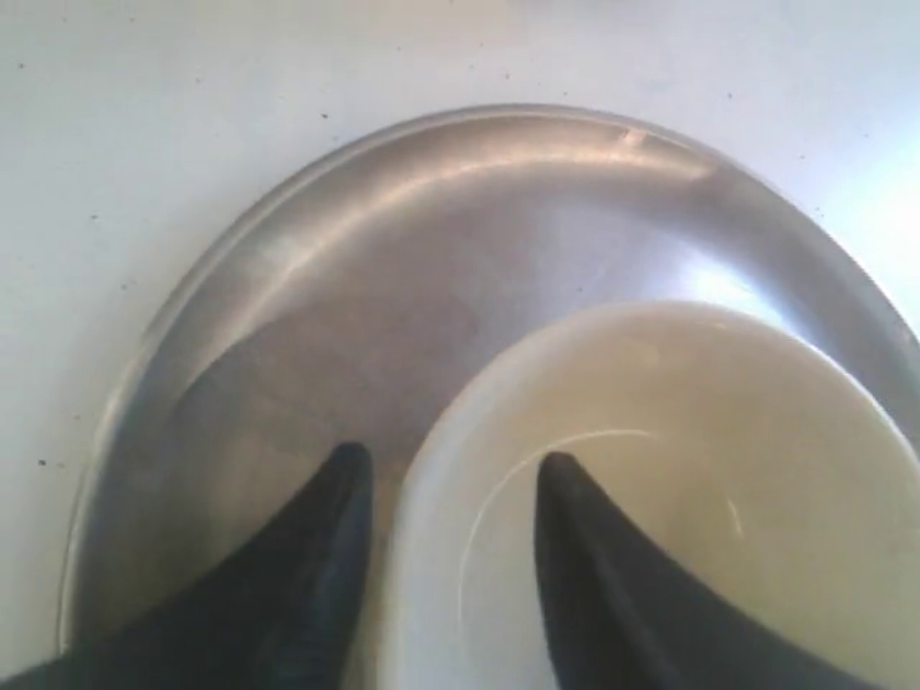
In the gripper frame, the vertical correction needed to align with the stainless-steel tray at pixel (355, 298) is 0.9 cm up.
Relative to the end effector, the stainless-steel tray falls on the left.
Depth-wise, along the approach, the stainless-steel tray lies in front of the fingers by 8.2 cm.
